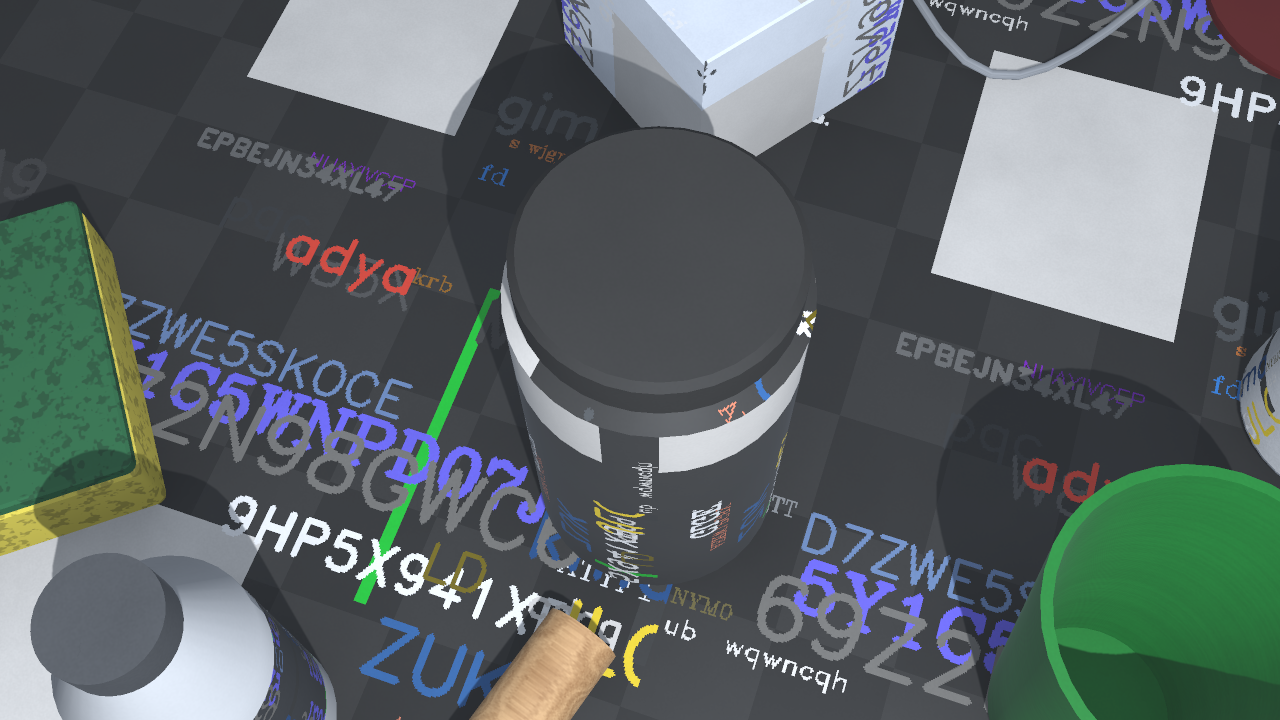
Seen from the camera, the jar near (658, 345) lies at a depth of 302 millimetres.
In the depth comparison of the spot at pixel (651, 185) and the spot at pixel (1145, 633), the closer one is the spot at pixel (651, 185).
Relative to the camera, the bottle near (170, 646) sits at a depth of 308 millimetres.
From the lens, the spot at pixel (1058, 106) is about 513 millimetres away.
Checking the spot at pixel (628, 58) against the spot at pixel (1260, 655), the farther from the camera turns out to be the spot at pixel (628, 58).
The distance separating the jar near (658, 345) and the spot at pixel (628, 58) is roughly 207 millimetres.
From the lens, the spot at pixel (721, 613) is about 432 millimetres away.
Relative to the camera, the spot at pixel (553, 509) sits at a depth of 415 millimetres.
